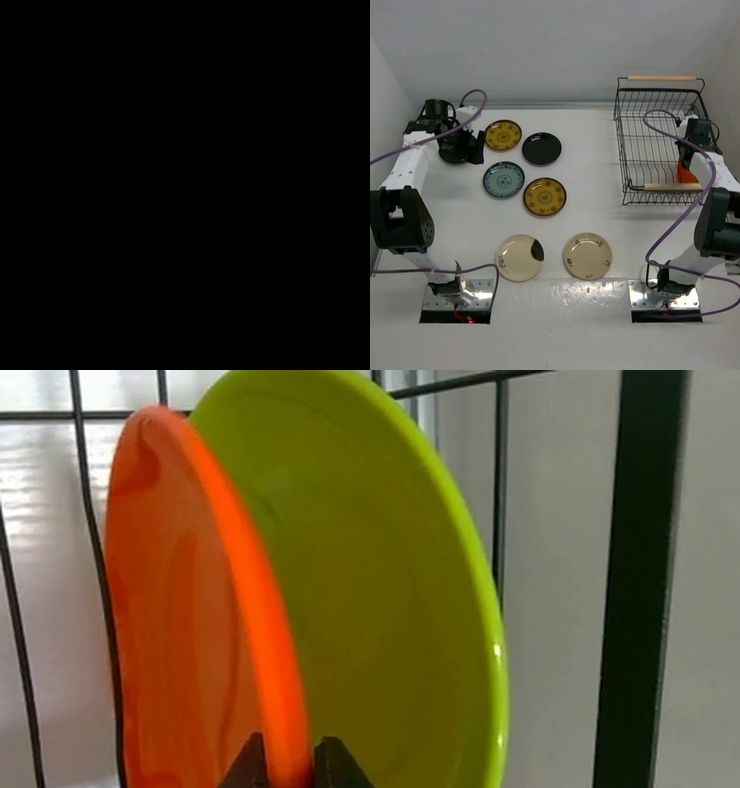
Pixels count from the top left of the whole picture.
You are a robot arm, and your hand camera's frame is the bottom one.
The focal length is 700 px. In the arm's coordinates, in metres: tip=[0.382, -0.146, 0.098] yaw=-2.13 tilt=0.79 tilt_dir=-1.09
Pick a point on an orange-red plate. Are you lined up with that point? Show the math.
Orange-red plate: at (199, 696)
Going straight down, the gripper lands at: (235, 711)
Gap right in the picture ≈ -0.004 m
Gap up in the picture ≈ 0.001 m
Picture right, in the arm's axes = (cos(yaw), sin(yaw)) = (cos(-2.13), sin(-2.13)) = (-0.531, -0.848)
Picture up, in the arm's axes = (-sin(yaw), cos(yaw)) = (0.848, -0.531)
Move = gap right × picture right + gap up × picture up = -0.004 × (-0.531, -0.848) + 0.001 × (0.848, -0.531) = (0.003, 0.003) m
New position = tip + move = (0.382, -0.146) + (0.003, 0.003) = (0.385, -0.143) m
Length of the move = √(0.003² + 0.003²) = 0.004 m
Lined up (within 0.02 m)? 0.004 < 0.02, so yes
